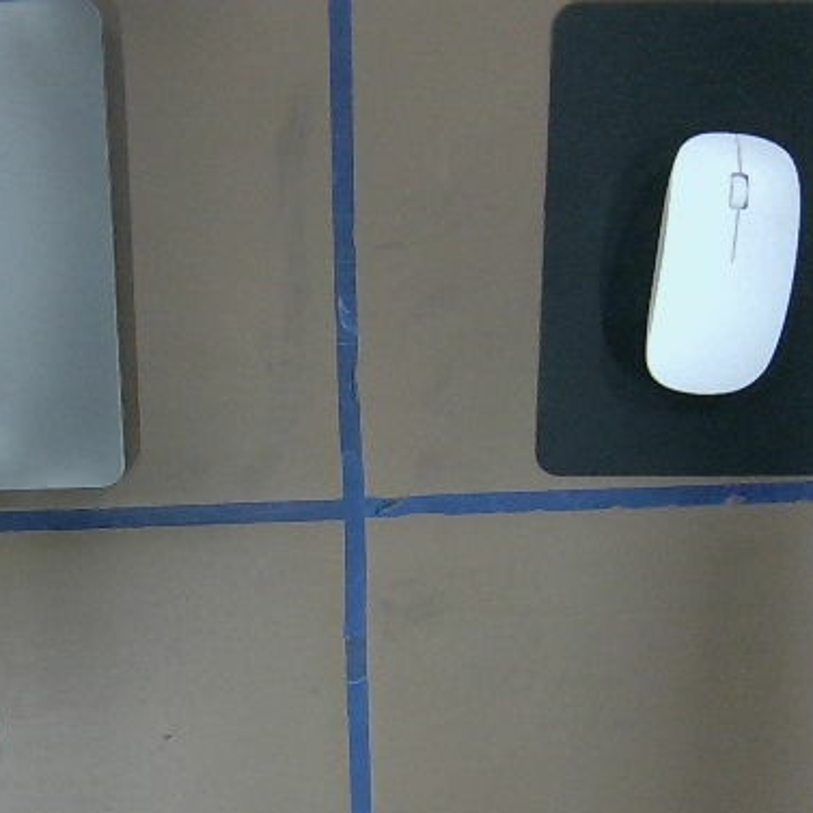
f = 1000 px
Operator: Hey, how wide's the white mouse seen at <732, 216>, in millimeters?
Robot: 58mm
